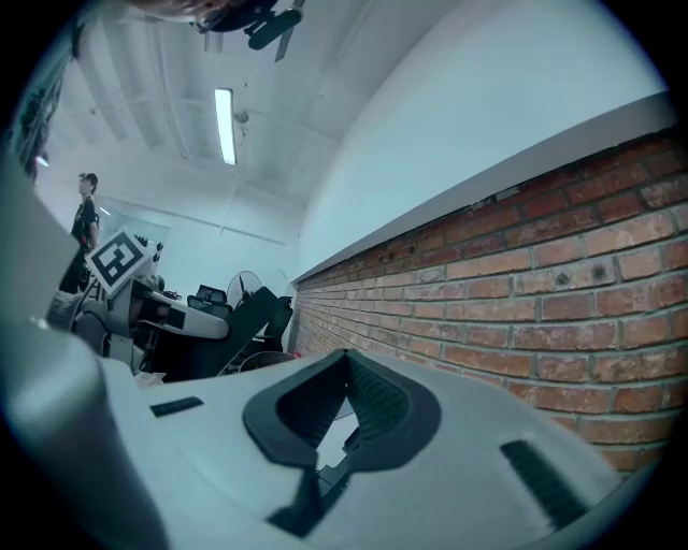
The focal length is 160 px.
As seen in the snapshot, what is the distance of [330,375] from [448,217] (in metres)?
0.572

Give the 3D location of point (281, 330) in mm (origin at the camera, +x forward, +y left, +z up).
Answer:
(1914, 819, -731)

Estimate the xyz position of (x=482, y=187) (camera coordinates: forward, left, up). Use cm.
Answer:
(29.6, -32.8, 20.6)

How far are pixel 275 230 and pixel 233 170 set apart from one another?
1414mm

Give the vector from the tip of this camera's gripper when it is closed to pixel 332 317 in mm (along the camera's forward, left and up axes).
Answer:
(1031, 87, -268)

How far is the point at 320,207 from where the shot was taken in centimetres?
173.8

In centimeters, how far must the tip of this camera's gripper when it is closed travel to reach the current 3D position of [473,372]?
41.8

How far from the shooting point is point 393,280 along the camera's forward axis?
65.8cm

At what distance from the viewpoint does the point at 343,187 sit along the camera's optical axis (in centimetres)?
114.4

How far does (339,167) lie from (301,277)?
138.1 cm

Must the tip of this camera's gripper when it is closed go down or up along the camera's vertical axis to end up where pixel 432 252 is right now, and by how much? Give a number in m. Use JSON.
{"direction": "up", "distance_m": 0.120}

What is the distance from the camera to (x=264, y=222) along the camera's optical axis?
2801 mm

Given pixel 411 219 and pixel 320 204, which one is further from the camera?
pixel 320 204

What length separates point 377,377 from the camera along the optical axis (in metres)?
0.077

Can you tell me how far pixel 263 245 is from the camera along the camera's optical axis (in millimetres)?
2750

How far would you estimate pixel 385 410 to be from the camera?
68 mm

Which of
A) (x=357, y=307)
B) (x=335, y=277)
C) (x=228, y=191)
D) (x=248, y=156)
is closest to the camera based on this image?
(x=357, y=307)

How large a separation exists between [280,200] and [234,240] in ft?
3.842

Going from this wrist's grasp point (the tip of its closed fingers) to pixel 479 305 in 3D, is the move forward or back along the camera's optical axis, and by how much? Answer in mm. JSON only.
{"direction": "forward", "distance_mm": 229}

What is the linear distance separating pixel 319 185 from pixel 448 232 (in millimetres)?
2286

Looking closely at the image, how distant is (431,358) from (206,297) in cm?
191.7

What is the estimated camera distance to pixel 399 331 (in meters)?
0.563

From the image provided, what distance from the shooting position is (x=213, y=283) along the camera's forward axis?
2.285 metres

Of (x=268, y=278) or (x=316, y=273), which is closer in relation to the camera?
(x=316, y=273)

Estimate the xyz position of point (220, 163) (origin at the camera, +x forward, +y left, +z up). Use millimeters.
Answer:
(2388, 2479, 2166)

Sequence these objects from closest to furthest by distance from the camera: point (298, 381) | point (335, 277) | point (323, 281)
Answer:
1. point (298, 381)
2. point (335, 277)
3. point (323, 281)
